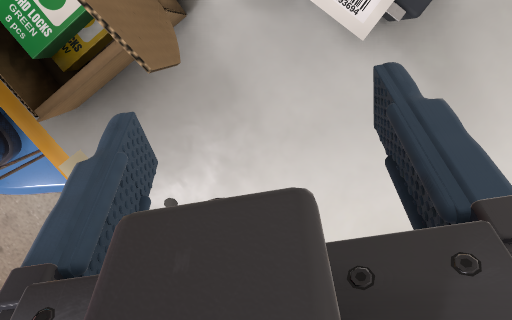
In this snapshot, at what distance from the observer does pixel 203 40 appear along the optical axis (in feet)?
1.16

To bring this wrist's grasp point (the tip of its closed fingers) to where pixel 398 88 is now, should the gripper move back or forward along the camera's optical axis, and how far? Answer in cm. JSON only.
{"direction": "back", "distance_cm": 3.0}

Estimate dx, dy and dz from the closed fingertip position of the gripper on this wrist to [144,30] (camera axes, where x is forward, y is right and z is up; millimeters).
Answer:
(53, -62, 54)

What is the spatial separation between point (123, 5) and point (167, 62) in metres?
0.04

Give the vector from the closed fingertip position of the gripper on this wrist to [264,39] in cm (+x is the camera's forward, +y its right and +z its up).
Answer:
(19.0, 0.8, 9.3)

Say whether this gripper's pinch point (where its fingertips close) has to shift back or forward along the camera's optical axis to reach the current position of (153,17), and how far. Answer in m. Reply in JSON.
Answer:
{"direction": "forward", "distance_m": 0.084}

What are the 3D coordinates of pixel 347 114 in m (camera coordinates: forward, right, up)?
(0.363, 0.088, 0.044)

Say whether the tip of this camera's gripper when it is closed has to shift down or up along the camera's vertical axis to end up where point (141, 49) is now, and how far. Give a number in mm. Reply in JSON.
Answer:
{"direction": "up", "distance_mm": 37}

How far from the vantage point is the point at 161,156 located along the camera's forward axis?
0.39 metres

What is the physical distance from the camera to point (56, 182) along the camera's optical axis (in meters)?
0.96

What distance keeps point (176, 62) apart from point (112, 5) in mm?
49

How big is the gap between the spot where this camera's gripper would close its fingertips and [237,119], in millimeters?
218

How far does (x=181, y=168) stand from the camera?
39.4cm

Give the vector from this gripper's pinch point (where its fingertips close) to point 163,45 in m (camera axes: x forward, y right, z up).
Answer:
(0.068, -0.055, 0.050)

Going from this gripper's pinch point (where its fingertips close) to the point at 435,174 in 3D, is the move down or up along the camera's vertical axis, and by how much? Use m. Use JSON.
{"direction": "down", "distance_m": 0.021}

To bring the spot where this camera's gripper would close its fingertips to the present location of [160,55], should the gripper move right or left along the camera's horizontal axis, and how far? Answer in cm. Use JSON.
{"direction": "left", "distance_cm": 5.3}

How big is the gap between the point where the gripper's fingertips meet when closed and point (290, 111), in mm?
214

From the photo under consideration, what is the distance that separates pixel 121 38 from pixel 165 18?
0.10 meters

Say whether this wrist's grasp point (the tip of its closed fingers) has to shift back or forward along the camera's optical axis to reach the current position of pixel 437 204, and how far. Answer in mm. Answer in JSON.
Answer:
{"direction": "back", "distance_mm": 67}

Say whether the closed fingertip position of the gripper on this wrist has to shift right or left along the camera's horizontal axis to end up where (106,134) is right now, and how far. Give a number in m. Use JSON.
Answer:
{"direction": "left", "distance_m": 0.056}
